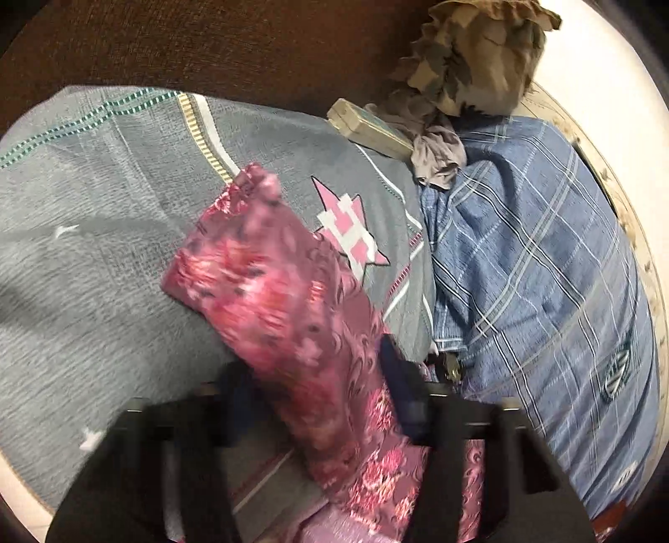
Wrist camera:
The range from the camera to the spot at <509, 131> is 12.1 inches.
The range from the camera to the spot at <432, 137> is 14.6 inches.
The range from the camera to the spot at <463, 182> is 13.0 inches.
The range from the camera to the spot at <354, 131> is 11.0 inches.
The range from the camera to the spot at <144, 232> is 3.4 inches.
